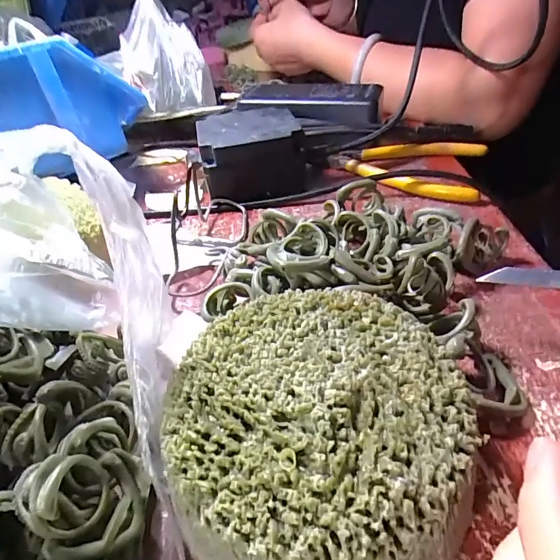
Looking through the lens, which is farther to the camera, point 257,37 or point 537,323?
point 257,37

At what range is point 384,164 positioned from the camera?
35.9 cm

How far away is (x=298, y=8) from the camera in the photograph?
1.525 ft

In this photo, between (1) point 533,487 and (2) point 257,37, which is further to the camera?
(2) point 257,37

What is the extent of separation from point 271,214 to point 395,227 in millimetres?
75

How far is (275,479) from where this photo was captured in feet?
0.361

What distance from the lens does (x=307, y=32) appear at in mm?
462

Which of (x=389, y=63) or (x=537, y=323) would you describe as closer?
(x=537, y=323)

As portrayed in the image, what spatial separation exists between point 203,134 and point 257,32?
274mm

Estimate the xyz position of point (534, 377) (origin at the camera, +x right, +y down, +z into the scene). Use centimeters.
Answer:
(11.2, 4.3, 17.9)

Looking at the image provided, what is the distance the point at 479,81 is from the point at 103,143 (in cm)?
32.8

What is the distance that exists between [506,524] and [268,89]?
0.370m

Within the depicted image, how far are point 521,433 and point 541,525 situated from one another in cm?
10.0

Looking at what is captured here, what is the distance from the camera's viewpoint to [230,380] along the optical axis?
13.7cm

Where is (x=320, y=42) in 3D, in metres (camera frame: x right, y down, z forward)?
(0.047, -0.276, 0.471)

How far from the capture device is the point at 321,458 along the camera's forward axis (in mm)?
113

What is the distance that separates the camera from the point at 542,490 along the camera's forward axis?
3.00 inches

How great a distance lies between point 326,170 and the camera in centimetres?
35.6

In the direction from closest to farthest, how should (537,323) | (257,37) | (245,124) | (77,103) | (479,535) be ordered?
1. (479,535)
2. (537,323)
3. (77,103)
4. (245,124)
5. (257,37)

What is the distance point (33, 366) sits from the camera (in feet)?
0.526

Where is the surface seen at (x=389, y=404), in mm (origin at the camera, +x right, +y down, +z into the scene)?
(34, 39, 127)

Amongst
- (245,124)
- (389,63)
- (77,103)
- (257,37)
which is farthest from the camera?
(257,37)

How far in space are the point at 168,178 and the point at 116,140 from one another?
7.2cm
